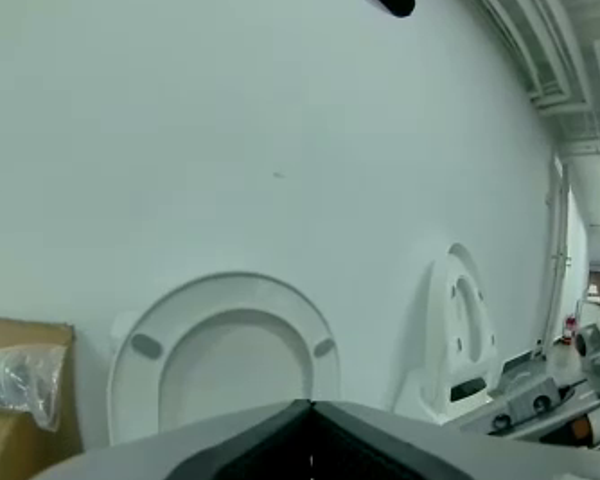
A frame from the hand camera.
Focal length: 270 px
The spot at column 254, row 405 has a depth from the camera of 366 mm.
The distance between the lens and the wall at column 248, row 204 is 607 mm.
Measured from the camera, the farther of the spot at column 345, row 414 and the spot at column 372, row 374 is the spot at column 372, row 374.
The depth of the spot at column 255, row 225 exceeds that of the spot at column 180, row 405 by 302 mm.
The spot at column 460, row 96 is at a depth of 1080 mm.
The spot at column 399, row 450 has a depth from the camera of 61 mm.
